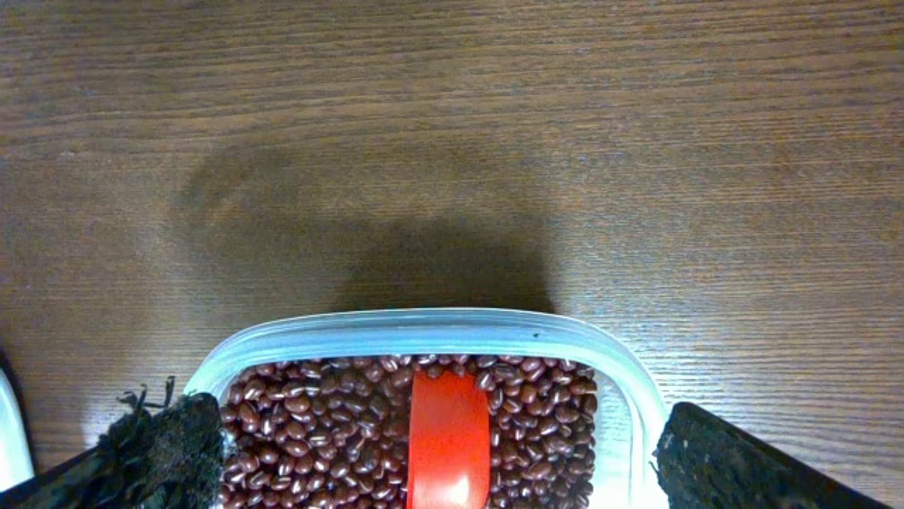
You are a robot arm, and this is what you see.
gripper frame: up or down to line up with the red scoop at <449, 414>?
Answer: Down.
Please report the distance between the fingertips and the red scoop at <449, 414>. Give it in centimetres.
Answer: Roughly 7.1cm.
